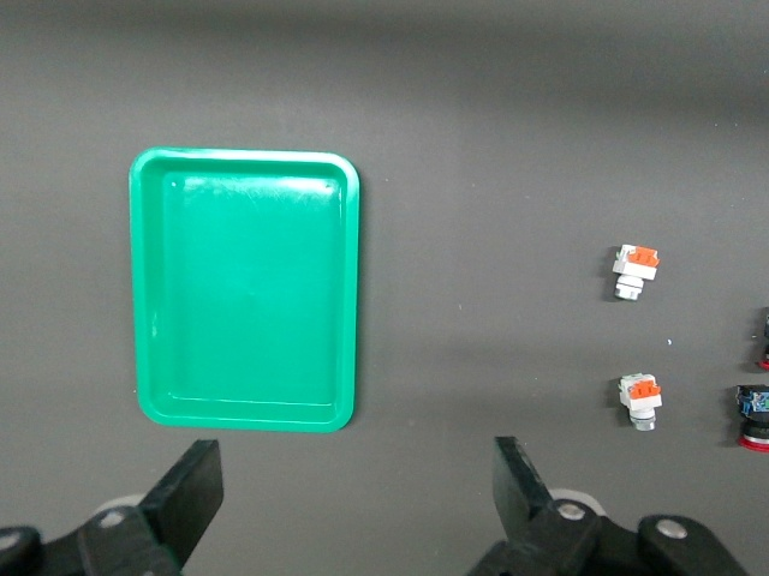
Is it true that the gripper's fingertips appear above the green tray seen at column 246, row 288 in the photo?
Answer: No.
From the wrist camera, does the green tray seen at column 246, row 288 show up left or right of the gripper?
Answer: Confirmed: left.
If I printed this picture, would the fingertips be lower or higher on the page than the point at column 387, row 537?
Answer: The fingertips are higher in the picture.
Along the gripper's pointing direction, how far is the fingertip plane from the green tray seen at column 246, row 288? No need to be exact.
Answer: About 41 centimetres.
